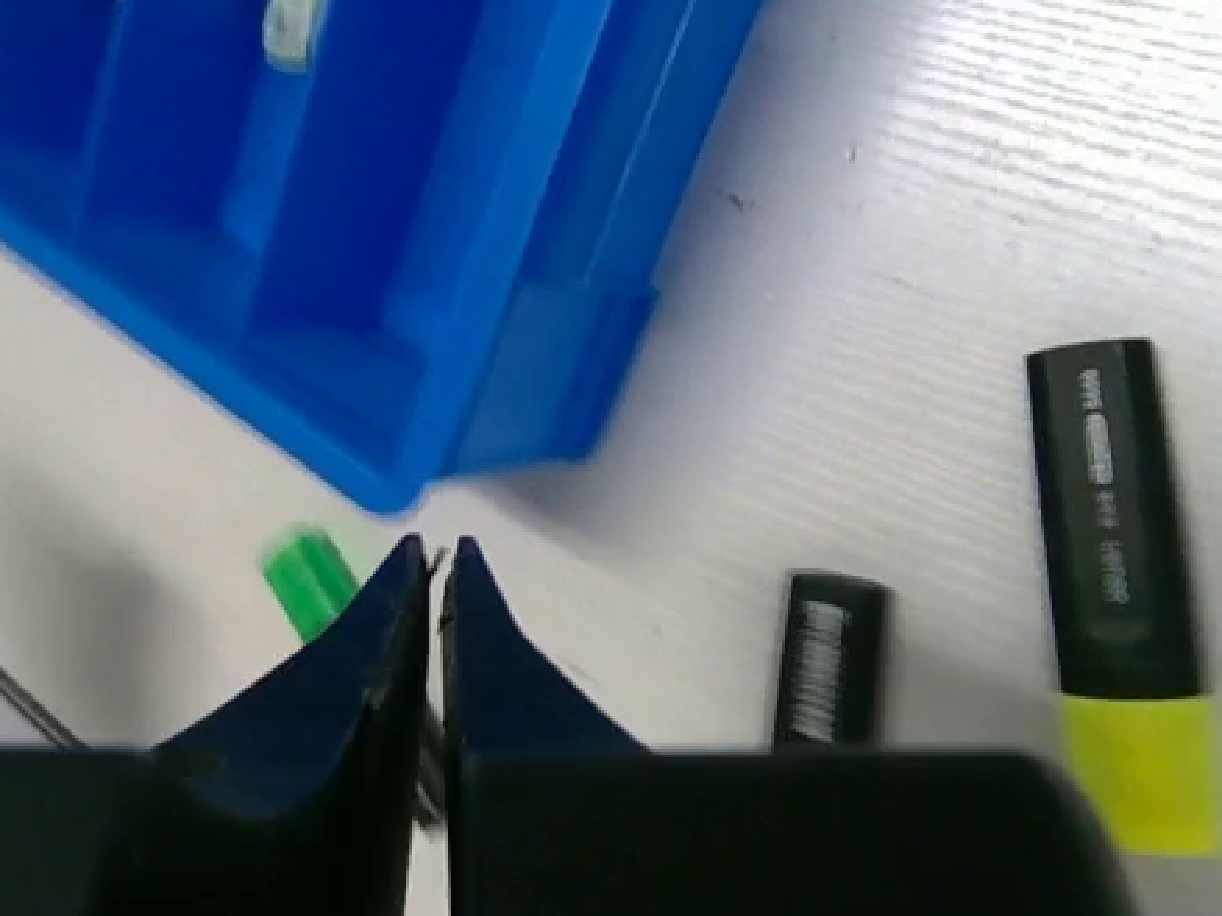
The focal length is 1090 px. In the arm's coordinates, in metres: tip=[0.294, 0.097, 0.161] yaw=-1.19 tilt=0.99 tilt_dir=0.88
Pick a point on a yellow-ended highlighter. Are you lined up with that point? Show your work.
Yellow-ended highlighter: pixel (1137, 700)
Spot straight below the gripper: (816, 477)
Gap right in the image ~ 0.072 m
Gap up in the image ~ -0.040 m
Image right, in the arm's axes = (cos(yaw), sin(yaw)) = (cos(-1.19), sin(-1.19)) = (0.372, -0.928)
Image up, in the arm's axes = (-sin(yaw), cos(yaw)) = (0.928, 0.372)
Move = gap right * image right + gap up * image up = 0.072 * (0.372, -0.928) + (-0.040) * (0.928, 0.372) = (-0.010, -0.082) m
New position = tip + move = (0.294, 0.097) + (-0.010, -0.082) = (0.284, 0.015) m
Distance to move = sqrt((-0.010)**2 + (-0.082)**2) = 0.083 m
Lined up (within 0.02 m)? 0.083 >= 0.02, so no
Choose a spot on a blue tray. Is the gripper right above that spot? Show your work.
Blue tray: pixel (388, 246)
Spot straight below the gripper: (816, 477)
Gap right in the image ~ -0.128 m
Gap up in the image ~ 0.062 m
Image right, in the arm's axes = (cos(yaw), sin(yaw)) = (cos(-1.19), sin(-1.19)) = (0.372, -0.928)
Image up, in the arm's axes = (-sin(yaw), cos(yaw)) = (0.928, 0.372)
Move = gap right * image right + gap up * image up = -0.128 * (0.372, -0.928) + 0.062 * (0.928, 0.372) = (0.010, 0.142) m
New position = tip + move = (0.294, 0.097) + (0.010, 0.142) = (0.304, 0.239) m
Distance to move = sqrt(0.010**2 + 0.142**2) = 0.142 m
Lined up (within 0.02 m)? 0.142 >= 0.02, so no
